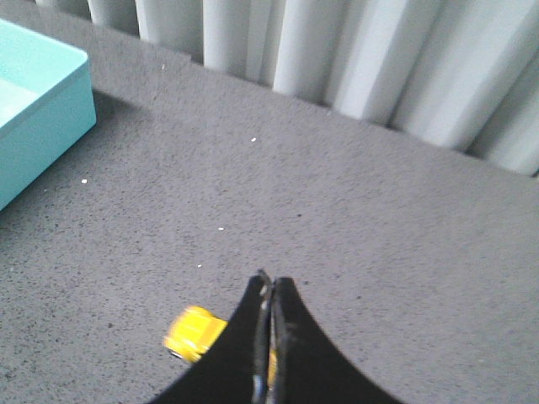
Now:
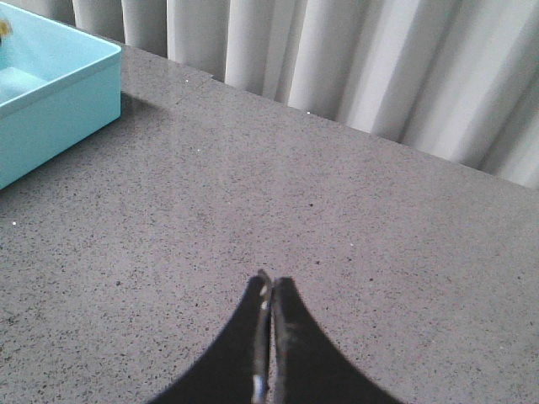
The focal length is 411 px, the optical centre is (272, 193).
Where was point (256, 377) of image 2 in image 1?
on the gripper
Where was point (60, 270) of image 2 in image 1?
[50, 316]
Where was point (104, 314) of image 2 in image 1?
[98, 361]
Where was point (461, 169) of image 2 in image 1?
[452, 157]
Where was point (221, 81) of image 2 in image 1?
[200, 63]
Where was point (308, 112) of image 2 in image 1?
[295, 97]
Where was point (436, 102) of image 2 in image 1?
[429, 86]
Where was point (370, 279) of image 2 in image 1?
[358, 297]
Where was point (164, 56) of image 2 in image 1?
[136, 35]
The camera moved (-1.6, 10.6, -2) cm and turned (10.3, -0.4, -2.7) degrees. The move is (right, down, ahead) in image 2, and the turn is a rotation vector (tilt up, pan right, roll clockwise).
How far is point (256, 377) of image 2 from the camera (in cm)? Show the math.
Same point in image 1: it moves with the camera, so can't triangulate
Estimated depth ≈ 6.7 cm
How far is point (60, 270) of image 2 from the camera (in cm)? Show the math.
Same point in image 1: (50, 316)
Lens distortion: small
Without the rotation = (50, 316) rotated by (-10.3, 0.4, 2.7) degrees = (30, 390)
Disparity in y = 390 - 270 = 120 px
Pixels from centre = 390 - 193 = 197 px
Depth = (focal length · move down - pixels from centre · move ahead) / disparity = (411 · 10.6 - 197 · (-2)) / 120 = (4356.6 - (-394)) / 120 = 4750.6 / 120 = 39.6 cm
